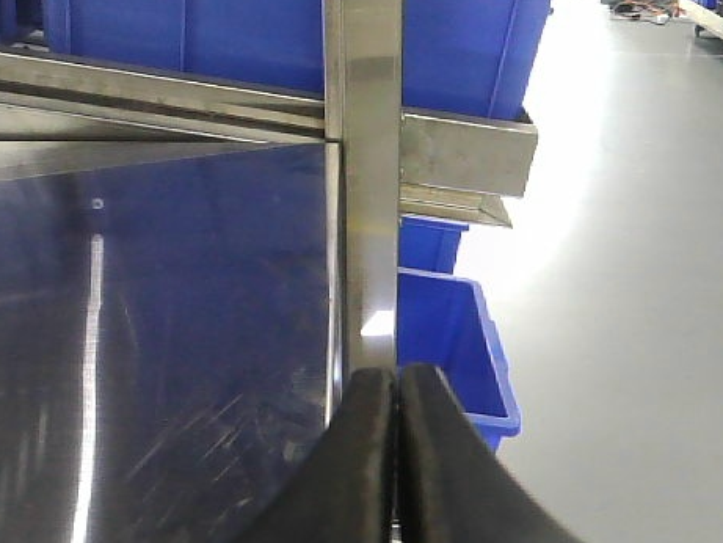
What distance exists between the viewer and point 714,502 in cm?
139.7

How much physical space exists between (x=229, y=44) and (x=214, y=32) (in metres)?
0.02

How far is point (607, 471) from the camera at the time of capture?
147.1cm

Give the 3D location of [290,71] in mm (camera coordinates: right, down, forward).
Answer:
(-66, -189, 727)

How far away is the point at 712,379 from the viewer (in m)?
1.70

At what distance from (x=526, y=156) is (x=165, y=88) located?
0.33 m

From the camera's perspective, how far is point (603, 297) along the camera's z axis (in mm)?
2001

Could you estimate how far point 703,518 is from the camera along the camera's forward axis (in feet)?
4.49

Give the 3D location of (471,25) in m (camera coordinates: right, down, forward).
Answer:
(0.103, -0.230, 0.713)

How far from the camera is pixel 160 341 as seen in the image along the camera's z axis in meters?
0.40

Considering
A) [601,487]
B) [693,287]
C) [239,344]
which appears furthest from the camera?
[693,287]

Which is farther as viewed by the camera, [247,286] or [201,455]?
[247,286]

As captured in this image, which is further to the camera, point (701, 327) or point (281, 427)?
point (701, 327)

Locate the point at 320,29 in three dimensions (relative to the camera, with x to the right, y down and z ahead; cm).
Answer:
(-3.7, -22.3, 70.5)

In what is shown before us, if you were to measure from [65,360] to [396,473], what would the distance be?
0.32 metres

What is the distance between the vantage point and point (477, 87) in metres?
0.74

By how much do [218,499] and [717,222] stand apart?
2.36m

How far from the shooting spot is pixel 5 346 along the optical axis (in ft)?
1.31

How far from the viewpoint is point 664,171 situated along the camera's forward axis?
2689 millimetres

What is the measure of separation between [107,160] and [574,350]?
1.39m

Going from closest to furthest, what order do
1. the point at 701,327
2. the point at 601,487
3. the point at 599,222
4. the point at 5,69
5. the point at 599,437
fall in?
the point at 5,69
the point at 601,487
the point at 599,437
the point at 701,327
the point at 599,222

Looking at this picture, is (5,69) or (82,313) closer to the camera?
(82,313)

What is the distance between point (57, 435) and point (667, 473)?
1356 mm
